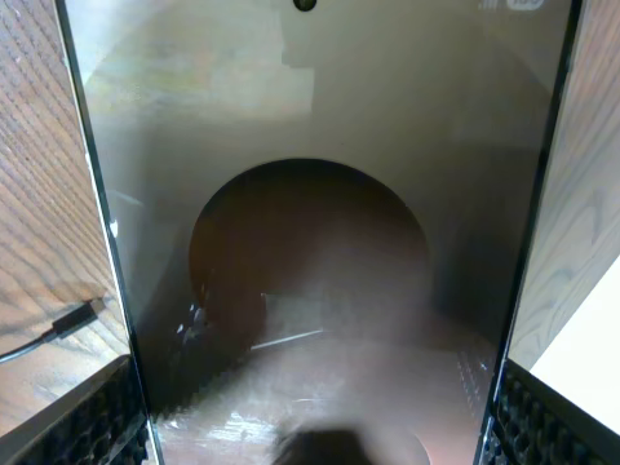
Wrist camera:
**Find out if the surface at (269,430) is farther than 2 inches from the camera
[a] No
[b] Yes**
[b] Yes

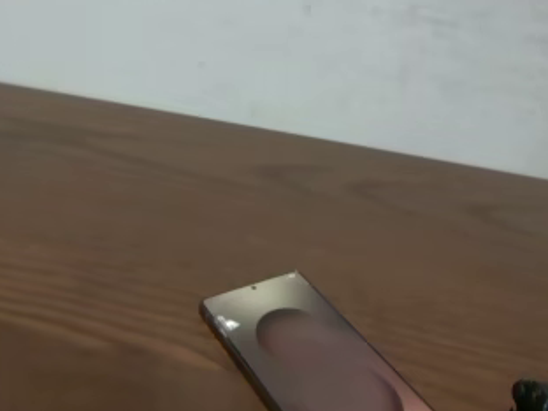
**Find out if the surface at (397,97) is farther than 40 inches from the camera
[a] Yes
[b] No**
[b] No

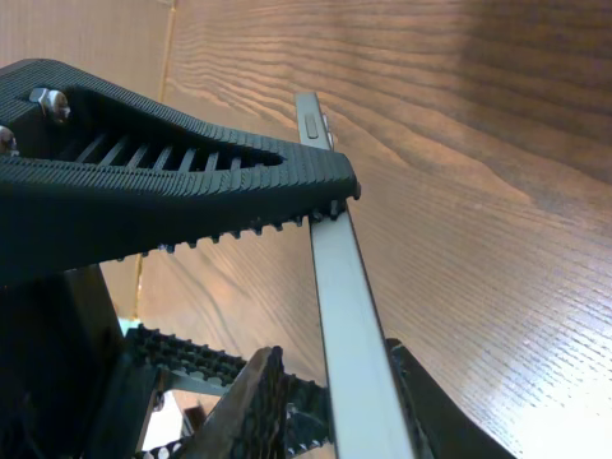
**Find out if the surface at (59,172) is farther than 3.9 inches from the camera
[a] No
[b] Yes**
[a] No

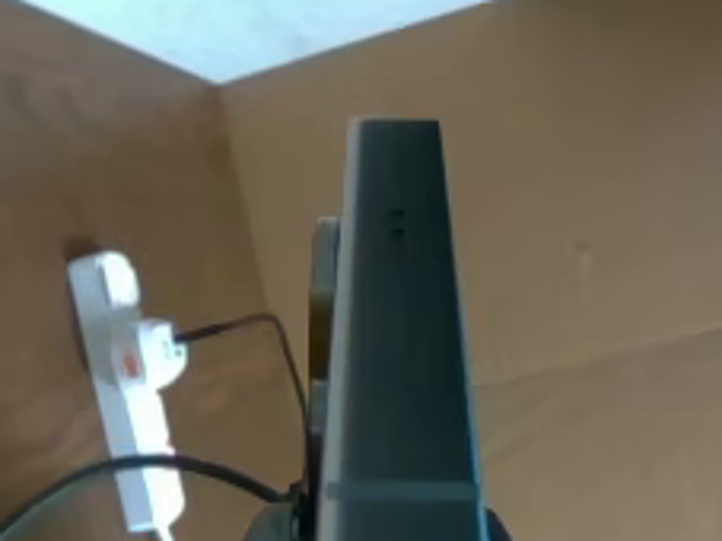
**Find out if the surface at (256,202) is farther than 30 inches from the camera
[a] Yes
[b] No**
[a] Yes

